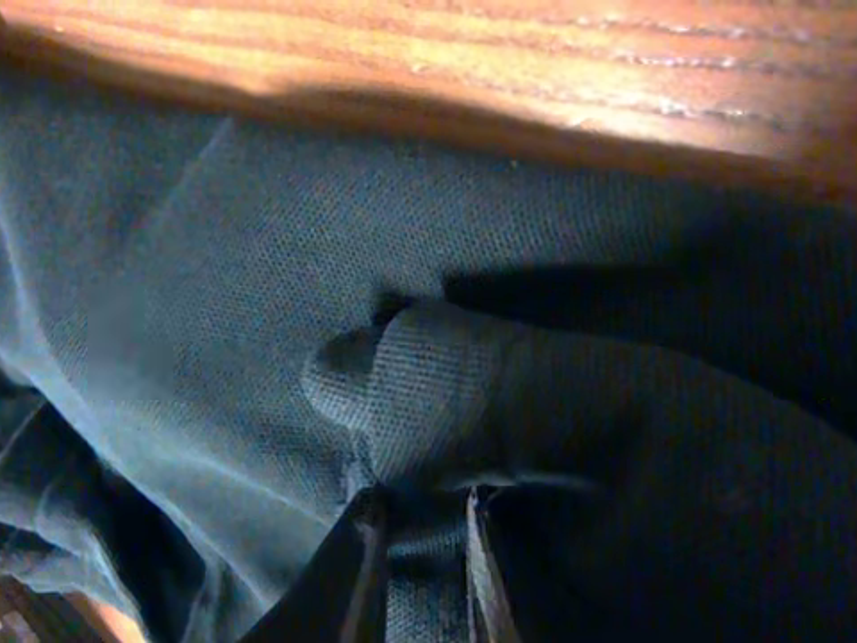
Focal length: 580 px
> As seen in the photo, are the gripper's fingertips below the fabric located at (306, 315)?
Yes.
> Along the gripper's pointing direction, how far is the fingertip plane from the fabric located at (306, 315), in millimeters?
I'd say 11mm.
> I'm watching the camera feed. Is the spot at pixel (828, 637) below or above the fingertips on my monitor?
In the photo, the spot at pixel (828, 637) is below the fingertips.
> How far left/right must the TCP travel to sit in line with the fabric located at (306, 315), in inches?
Should be 0.7in to the left.
